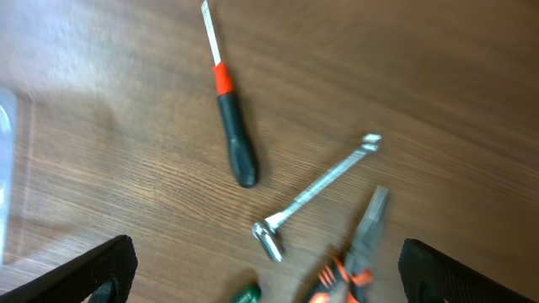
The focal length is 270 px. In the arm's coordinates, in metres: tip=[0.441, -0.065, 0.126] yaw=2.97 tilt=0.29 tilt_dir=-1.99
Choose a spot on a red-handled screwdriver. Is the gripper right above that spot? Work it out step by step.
Red-handled screwdriver: at (244, 165)
Spot straight below the gripper: (256, 170)
Offset right in the image ≈ -0.009 m
Offset up in the image ≈ 0.005 m
Image right, in the arm's axes = (cos(yaw), sin(yaw)) = (cos(2.97), sin(2.97)) = (-0.985, 0.171)
Image up, in the arm's axes = (-sin(yaw), cos(yaw)) = (-0.171, -0.985)
Move = offset right × image right + offset up × image up = -0.009 × (-0.985, 0.171) + 0.005 × (-0.171, -0.985) = (0.008, -0.006) m
Target = tip + move = (0.441, -0.065) + (0.008, -0.006) = (0.449, -0.071) m
Length of the move = √(0.008² + (-0.006)²) = 0.010 m
Lined up (within 0.02 m)? 0.010 < 0.02, so yes
